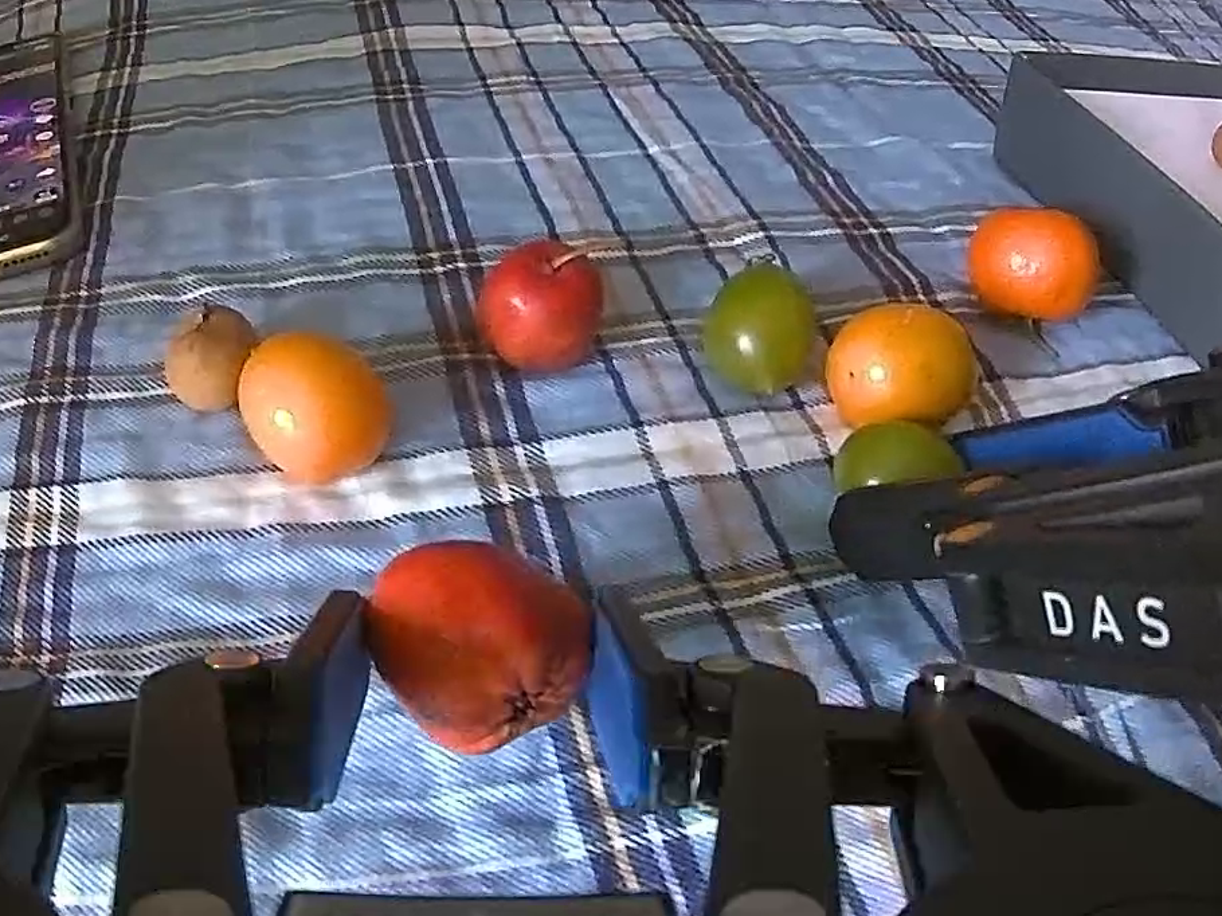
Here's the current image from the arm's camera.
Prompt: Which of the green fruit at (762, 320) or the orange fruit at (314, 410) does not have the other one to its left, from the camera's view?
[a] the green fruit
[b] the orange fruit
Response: [b]

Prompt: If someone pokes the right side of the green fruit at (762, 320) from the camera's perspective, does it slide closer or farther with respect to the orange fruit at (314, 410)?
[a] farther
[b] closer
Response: [b]

